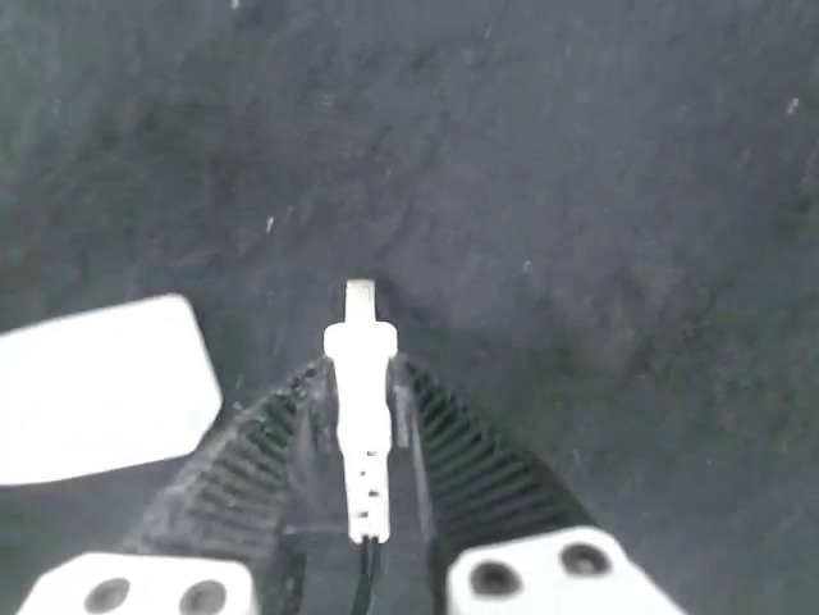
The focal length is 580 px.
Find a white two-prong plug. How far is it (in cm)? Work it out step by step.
Location: (361, 386)
Edges: (360, 281), (360, 540)
Size in pixels = 540 - 281 = 259 px
Actual size ≈ 5.6 cm
Distance = focal length * actual size / size in pixels = 580 * 5.6 / 259 = 12.5 cm
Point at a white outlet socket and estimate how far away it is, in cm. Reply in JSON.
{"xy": [104, 386], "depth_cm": 13.3}
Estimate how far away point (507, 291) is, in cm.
13.3
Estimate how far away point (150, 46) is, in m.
0.12
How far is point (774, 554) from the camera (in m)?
0.16
